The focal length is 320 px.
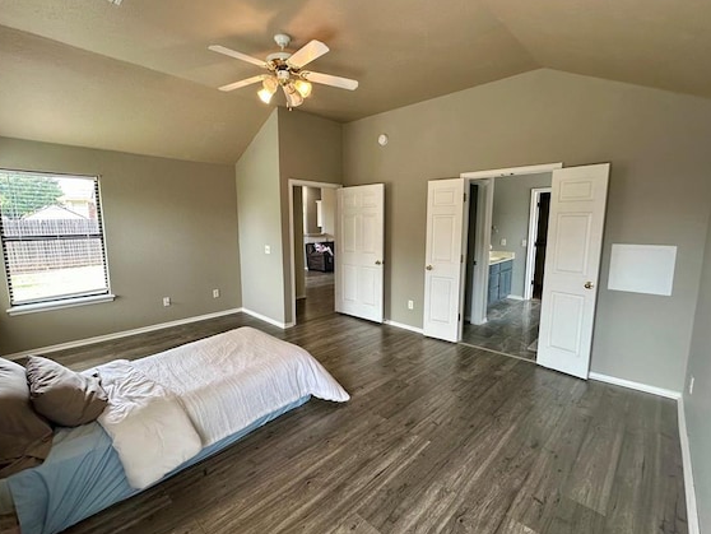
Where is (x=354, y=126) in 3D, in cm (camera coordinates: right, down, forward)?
(-2, -219, 504)

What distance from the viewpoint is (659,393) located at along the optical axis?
304 cm

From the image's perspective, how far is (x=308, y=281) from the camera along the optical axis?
8421 mm

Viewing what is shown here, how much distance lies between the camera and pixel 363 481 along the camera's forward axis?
6.64ft

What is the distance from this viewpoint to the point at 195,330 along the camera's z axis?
4.73m

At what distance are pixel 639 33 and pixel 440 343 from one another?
3.36m

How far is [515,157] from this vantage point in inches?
143

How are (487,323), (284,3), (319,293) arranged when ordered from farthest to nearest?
(319,293), (487,323), (284,3)

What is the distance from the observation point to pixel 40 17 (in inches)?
91.5

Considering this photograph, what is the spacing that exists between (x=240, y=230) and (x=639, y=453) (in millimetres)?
5452

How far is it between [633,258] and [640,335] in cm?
73

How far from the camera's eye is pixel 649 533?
67.8 inches

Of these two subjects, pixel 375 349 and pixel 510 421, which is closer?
pixel 510 421

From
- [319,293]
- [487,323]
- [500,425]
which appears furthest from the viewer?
[319,293]

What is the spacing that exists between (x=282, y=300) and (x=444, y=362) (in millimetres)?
2425

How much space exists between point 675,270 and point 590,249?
628 mm

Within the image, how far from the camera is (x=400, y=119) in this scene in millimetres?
4492

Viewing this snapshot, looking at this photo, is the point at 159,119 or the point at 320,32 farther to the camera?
the point at 159,119

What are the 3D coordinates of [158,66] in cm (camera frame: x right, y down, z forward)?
(-195, -198, 314)

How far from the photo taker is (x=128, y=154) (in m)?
4.33

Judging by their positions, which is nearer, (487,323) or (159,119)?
(159,119)

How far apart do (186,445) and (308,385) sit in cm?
101

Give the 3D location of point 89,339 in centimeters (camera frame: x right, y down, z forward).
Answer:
(-350, 95, 419)
